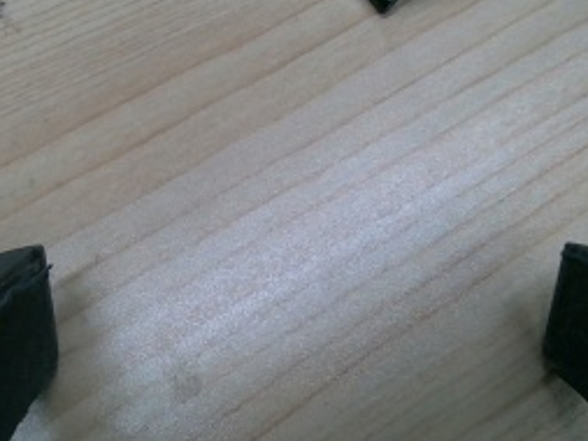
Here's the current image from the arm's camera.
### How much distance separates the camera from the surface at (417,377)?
9.8 centimetres

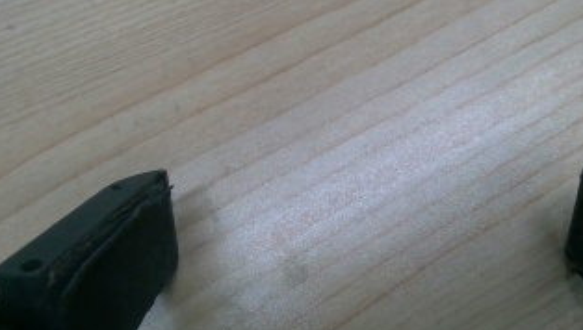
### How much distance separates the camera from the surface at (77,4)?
12.7 centimetres

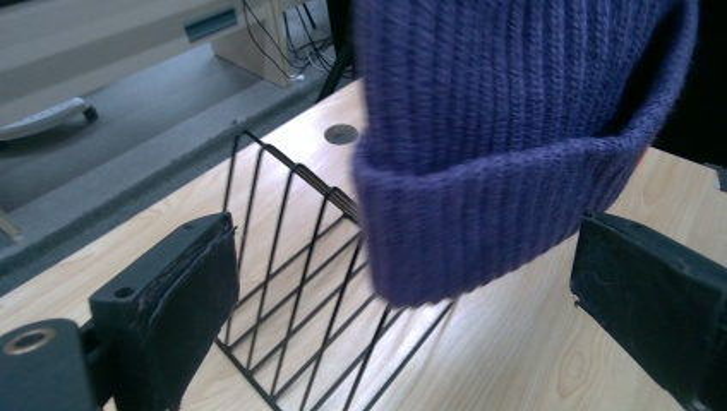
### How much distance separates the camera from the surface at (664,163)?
48.4 centimetres

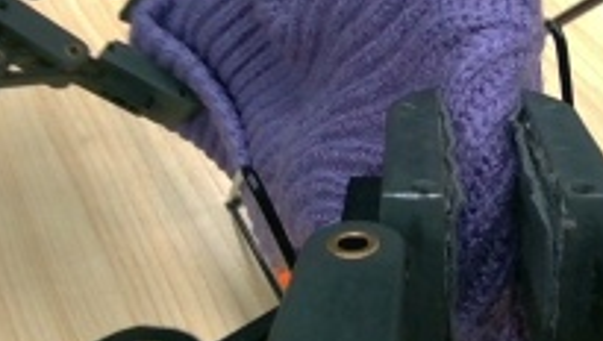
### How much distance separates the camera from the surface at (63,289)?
34.6 centimetres

